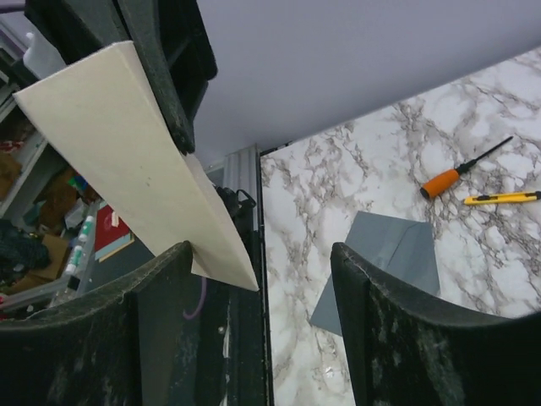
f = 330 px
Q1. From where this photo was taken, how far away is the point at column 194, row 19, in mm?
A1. It's roughly 166 mm from the lens.

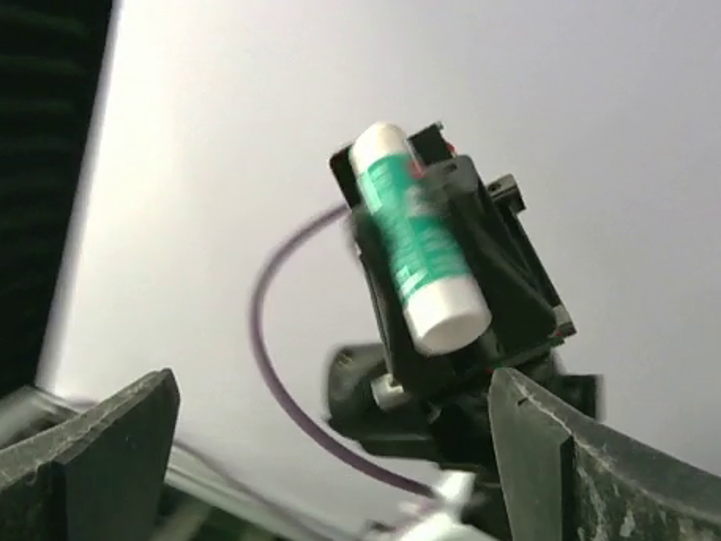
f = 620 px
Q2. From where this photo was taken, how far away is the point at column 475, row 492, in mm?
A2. It's roughly 347 mm from the lens.

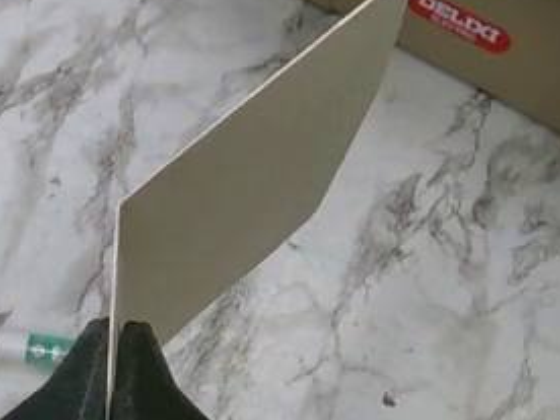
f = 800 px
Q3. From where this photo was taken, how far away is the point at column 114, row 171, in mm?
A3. It's roughly 579 mm from the lens.

